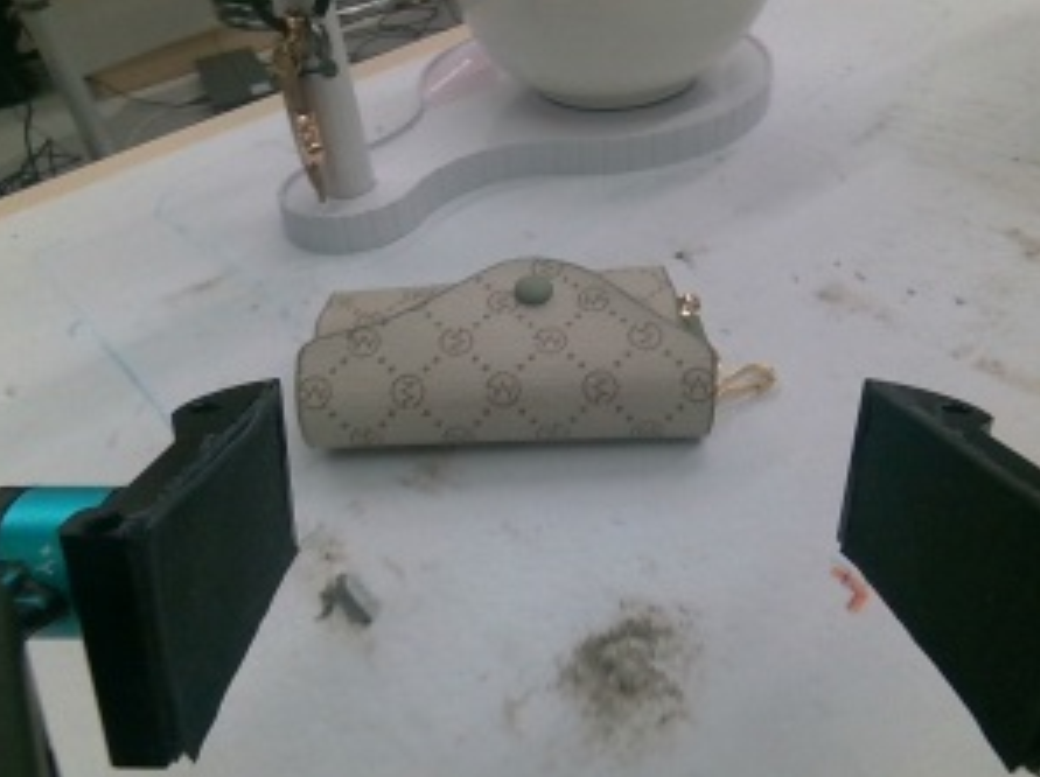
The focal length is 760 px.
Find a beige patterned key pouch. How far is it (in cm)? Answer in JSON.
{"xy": [548, 351], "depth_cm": 19.6}
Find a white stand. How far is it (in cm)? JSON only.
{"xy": [488, 134], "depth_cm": 32.6}
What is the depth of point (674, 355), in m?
0.19
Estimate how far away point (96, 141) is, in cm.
159.3
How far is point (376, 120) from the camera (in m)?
0.36
